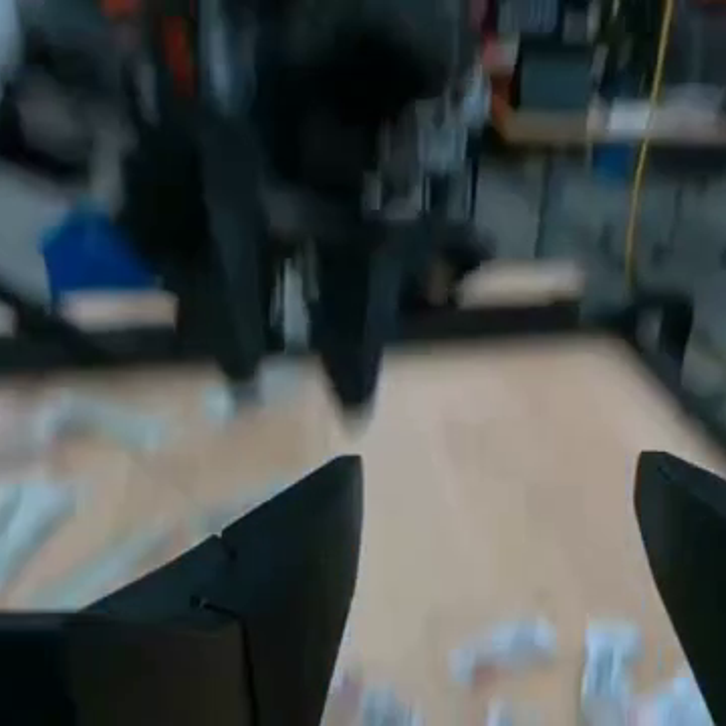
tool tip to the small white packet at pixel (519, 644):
11.0 inches
